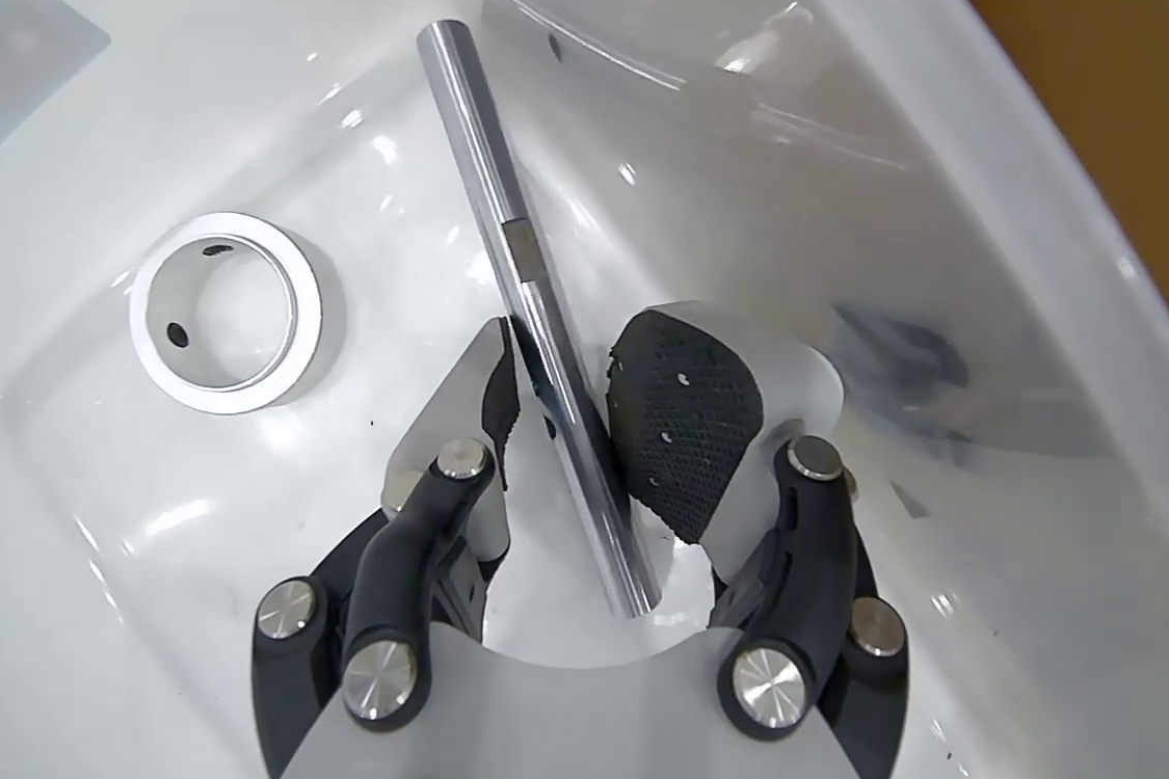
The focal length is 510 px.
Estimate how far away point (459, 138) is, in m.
0.106
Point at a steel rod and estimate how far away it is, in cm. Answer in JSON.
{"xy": [486, 157], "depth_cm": 10.6}
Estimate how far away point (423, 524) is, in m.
0.074
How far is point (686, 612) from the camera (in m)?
0.128
